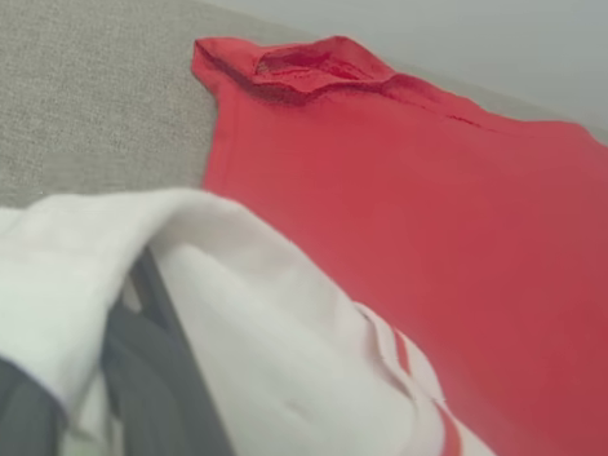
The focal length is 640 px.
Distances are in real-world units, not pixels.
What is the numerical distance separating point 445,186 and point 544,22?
417 mm

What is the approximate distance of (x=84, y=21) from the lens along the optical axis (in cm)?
30.3

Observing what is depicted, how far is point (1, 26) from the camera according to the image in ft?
0.878

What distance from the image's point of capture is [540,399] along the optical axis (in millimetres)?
234

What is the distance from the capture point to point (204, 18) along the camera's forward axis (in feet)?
1.210

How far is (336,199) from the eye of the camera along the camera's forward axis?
265mm

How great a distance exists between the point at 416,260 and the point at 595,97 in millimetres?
535

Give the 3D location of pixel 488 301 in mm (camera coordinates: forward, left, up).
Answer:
(257, -64, -26)

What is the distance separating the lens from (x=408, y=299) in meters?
0.240

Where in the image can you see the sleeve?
[280, 358]

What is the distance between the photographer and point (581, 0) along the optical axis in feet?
2.091

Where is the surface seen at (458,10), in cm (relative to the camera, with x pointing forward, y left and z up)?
(62.5, -13.8, 20.1)

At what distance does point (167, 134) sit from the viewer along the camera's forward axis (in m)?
0.256
